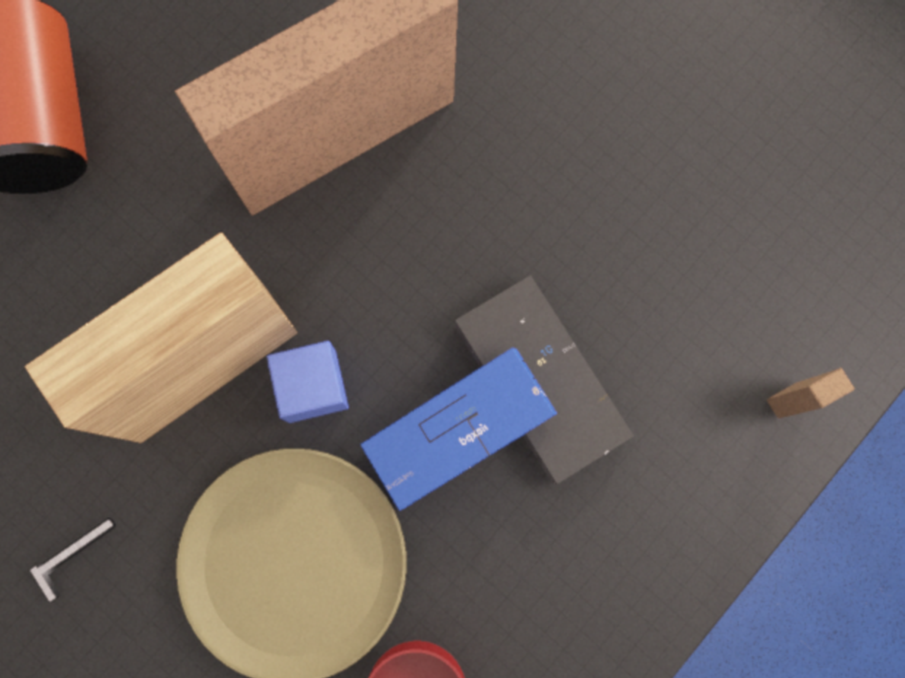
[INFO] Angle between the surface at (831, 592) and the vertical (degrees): 90°
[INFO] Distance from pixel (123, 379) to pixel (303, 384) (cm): 12 centimeters
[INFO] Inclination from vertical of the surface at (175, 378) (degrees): 0°
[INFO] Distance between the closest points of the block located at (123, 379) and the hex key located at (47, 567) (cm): 5 centimeters
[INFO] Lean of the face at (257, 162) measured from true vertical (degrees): 0°
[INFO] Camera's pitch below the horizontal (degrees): 80°
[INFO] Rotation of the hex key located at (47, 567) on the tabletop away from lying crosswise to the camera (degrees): 35°
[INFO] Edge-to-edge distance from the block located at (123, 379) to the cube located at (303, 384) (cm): 1 centimeter
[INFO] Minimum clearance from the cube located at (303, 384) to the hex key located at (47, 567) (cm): 13 centimeters
